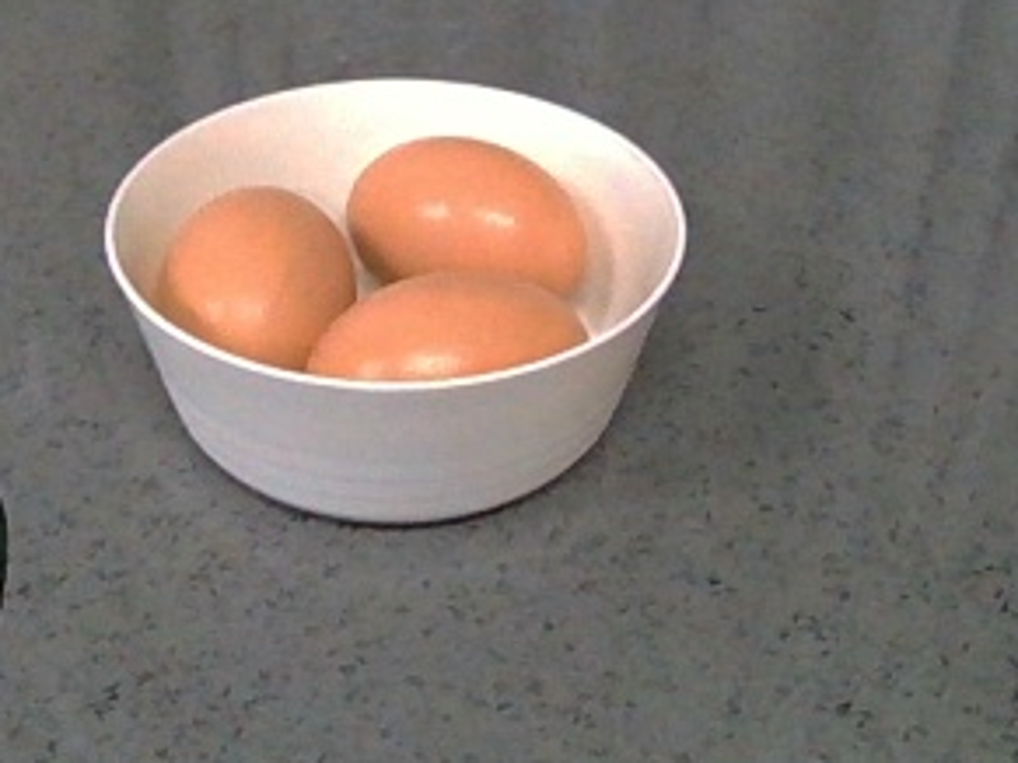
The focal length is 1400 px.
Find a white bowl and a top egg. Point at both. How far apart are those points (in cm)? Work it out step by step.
White bowl: at (334, 449), depth ~ 25.2 cm
Top egg: at (442, 204), depth ~ 30.5 cm
Gap in the image plane ~ 4.9 cm
Depth gap = 30.5 - 25.2 = 5.3 cm
Total distance = sqrt(gap in the image plane**2 + depth gap**2) = sqrt(4.9**2 + 5.3**2) = 7.2 cm
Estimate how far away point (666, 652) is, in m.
0.249
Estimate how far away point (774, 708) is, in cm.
23.8
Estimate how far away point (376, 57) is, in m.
0.466
